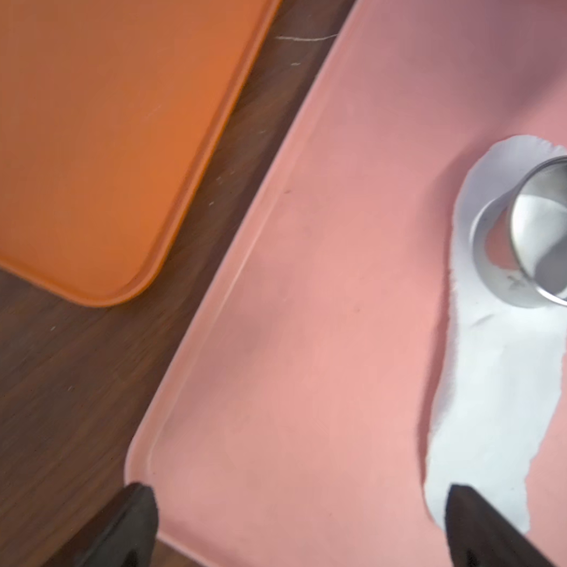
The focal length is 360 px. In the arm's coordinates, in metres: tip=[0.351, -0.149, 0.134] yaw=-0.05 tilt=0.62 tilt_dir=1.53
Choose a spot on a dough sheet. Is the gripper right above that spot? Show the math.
Dough sheet: at (500, 410)
Spot straight below the gripper: (294, 390)
Error right in the picture ~ 0.115 m
Error up in the picture ~ -0.008 m
Picture right, in the arm's axes = (cos(yaw), sin(yaw)) = (cos(-0.05), sin(-0.05)) = (0.999, -0.050)
Picture up, in the arm's axes = (-sin(yaw), cos(yaw)) = (0.050, 0.999)
Move = error right * picture right + error up * picture up = 0.115 * (0.999, -0.050) + (-0.008) * (0.050, 0.999) = (0.114, -0.014) m
Target = tip + move = (0.351, -0.149) + (0.114, -0.014) = (0.465, -0.163) m
Distance to move = sqrt(0.114**2 + (-0.014)**2) = 0.115 m
Lined up (within 0.02 m)? 0.115 >= 0.02, so no
